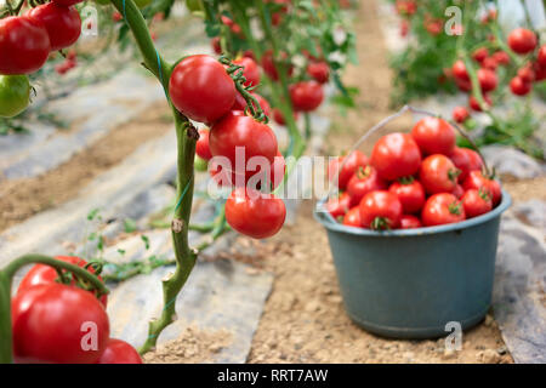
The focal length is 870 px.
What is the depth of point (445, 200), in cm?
126.8
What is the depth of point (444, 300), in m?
1.304
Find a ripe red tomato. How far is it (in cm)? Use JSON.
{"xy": [58, 325], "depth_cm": 79.4}
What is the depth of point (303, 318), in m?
1.440
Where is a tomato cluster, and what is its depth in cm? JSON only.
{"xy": [232, 137], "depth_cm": 88.2}
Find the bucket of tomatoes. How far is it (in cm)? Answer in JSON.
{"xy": [414, 230], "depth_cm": 125.1}
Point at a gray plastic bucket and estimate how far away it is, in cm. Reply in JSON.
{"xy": [416, 273], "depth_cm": 129.0}
